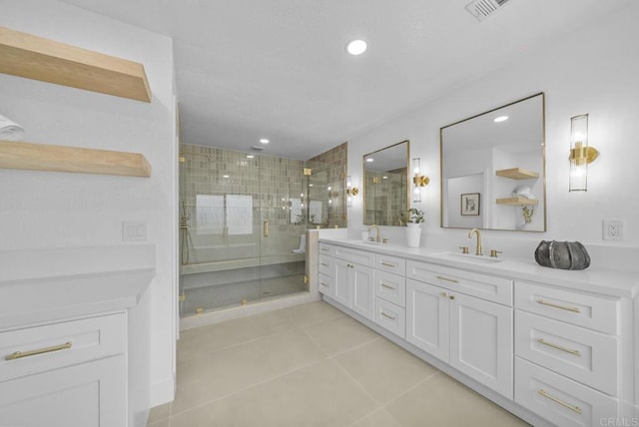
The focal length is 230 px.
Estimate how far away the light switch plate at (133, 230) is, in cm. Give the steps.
Edges: (121, 231), (147, 231)
Physical span ≈ 15.8 cm
Span in the image = 147 − 121 = 26 px
Depth = focal length × physical span ÷ span in the image = 230 × 15.8 ÷ 26 = 139.8 cm
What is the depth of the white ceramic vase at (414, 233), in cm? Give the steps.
Edges: (414, 222), (412, 247)
Physical span ≈ 26.8 cm
Span in the image = √((414 − 412)² + (247 − 222)²) = 25 px
Depth = focal length × physical span ÷ span in the image = 230 × 26.8 ÷ 25 = 246.6 cm
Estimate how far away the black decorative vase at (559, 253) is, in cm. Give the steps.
Edges: (534, 254), (590, 256)
Physical span ≈ 34.3 cm
Span in the image = √((590 − 534)² + (256 − 254)²) = 56 px
Depth = focal length × physical span ÷ span in the image = 230 × 34.3 ÷ 56 = 140.9 cm
